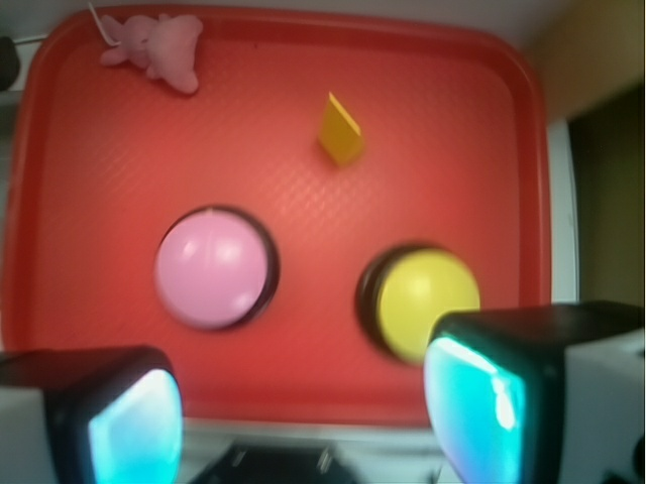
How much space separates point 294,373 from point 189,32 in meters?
0.276

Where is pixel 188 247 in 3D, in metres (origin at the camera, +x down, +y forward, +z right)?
(0.000, 0.226, -0.081)

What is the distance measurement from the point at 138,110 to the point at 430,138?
9.48 inches

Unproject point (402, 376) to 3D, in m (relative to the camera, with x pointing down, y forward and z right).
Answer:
(0.102, 0.257, 0.075)

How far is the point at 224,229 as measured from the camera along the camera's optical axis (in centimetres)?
22.9

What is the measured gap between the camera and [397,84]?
27.5 centimetres

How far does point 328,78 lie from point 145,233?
0.194 m

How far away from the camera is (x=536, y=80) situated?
0.259 metres

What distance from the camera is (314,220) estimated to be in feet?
0.864

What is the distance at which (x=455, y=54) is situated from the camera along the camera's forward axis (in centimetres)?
27.4

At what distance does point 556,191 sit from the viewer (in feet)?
0.905

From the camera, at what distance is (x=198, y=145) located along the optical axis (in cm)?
26.4

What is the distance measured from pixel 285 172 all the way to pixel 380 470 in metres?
0.241

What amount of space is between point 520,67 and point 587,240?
0.516ft

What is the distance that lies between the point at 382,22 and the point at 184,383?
1.061 ft

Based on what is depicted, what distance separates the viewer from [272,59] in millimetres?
273

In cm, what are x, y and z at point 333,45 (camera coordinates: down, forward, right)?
(-17.0, 27.4, 2.3)

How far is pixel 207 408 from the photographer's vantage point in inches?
9.55
